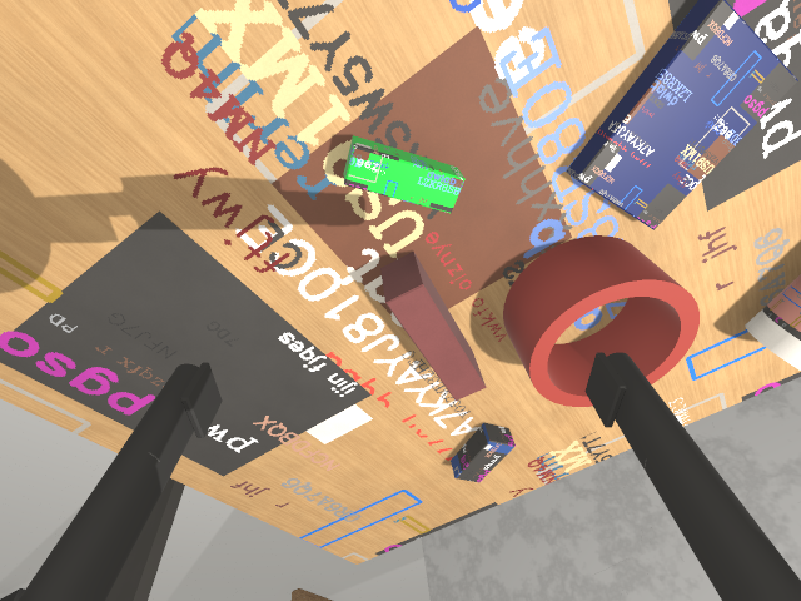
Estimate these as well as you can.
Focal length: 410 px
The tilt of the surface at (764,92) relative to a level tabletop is 0 degrees.
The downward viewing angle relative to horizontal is 53 degrees.
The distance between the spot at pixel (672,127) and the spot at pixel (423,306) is 5.8 inches.
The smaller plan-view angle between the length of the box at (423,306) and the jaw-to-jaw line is 64 degrees.
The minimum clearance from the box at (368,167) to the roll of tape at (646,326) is 2.8 inches.
